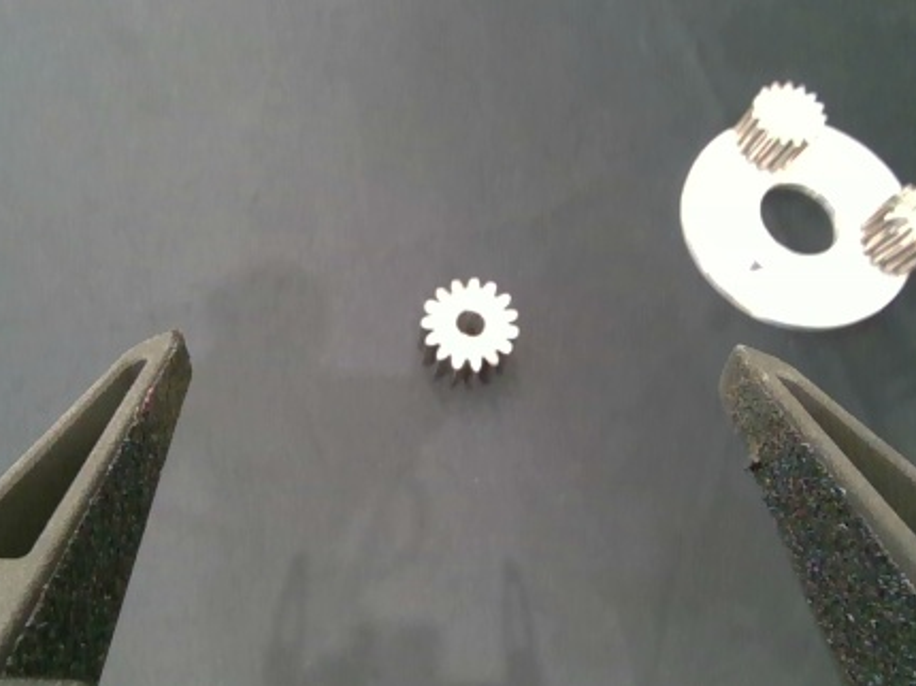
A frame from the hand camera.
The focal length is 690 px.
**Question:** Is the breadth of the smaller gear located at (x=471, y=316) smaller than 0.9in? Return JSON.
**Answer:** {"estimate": false}

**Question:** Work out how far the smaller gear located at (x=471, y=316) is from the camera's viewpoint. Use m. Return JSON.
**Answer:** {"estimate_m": 0.367}

